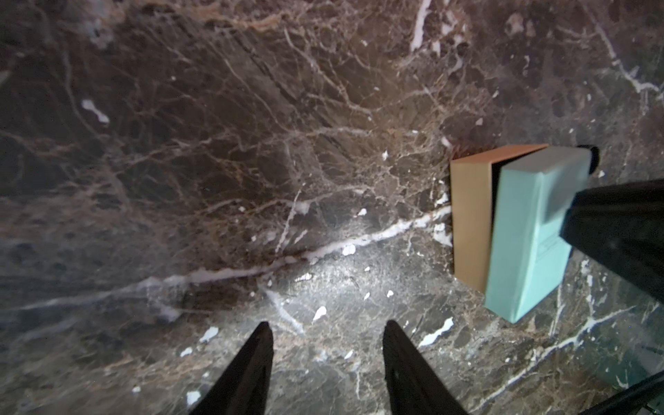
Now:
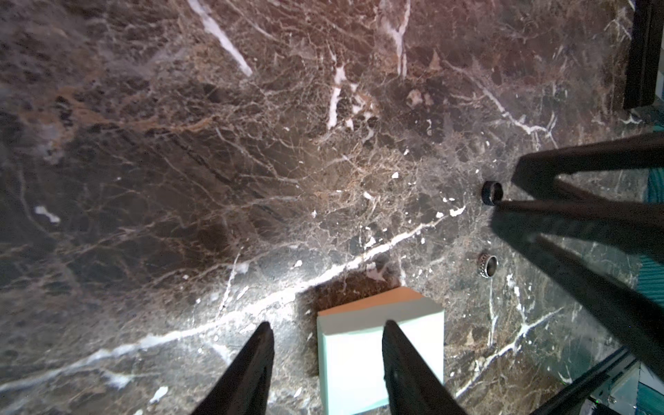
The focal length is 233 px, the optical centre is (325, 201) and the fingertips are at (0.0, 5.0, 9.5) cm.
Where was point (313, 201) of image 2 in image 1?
[385, 140]
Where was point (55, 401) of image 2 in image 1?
[105, 325]
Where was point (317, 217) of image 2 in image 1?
[388, 160]
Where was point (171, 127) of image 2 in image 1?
[233, 21]
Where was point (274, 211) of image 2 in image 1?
[342, 145]
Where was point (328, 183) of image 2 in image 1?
[404, 119]
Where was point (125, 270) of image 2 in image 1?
[178, 191]
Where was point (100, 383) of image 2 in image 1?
[150, 313]
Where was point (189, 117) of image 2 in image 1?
[255, 10]
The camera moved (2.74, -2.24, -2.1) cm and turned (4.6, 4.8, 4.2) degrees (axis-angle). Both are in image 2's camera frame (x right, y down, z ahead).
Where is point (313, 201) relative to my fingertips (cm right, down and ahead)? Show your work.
Same point in image 1: (385, 140)
Lens distortion: small
Corrected for the turn = (385, 140) rotated by (-4.6, -4.8, -4.2) degrees = (360, 157)
Parallax in x = 360 − 313 = 47 px
Pixels from centre = 360 − 325 = 35 px
Depth = (focal length × move right − pixels from centre × move ahead) ÷ parallax = (233 × 2.74 − 35 × (-2.1)) ÷ 47 = (638.42 − (-73.5)) ÷ 47 = 711.92 ÷ 47 = 15.1 cm
Right of the camera = (x − centre x) × depth ÷ focal length = (313 − 325) × 15.1 ÷ 233 = -0.8 cm
Down from the camera = (y − centre y) × depth ÷ focal length = (201 − 201) × 15.1 ÷ 233 = 0.0 cm
Offset = (right, down, depth) − fingertips = (-0.8, 0.0, 15.1) − (0.0, 5.0, 9.5) = (-0.8, -5.0, 5.6) cm
Would closing now pinch that exact spot? no
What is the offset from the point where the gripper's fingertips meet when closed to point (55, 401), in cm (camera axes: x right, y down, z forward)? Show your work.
Same point in image 1: (105, 325)
Lens distortion: small, but non-square pixels can throw off triangulation
Estimated depth ≈ 10.3 cm
Right of the camera ≈ -12.0 cm
Down from the camera ≈ 8.3 cm
Offset = (right, down, depth) − fingertips = (-12.0, 8.3, 10.3) − (0.0, 5.0, 9.5) = (-12.0, 3.3, 0.8) cm
Would closing now pinch that exact spot? no
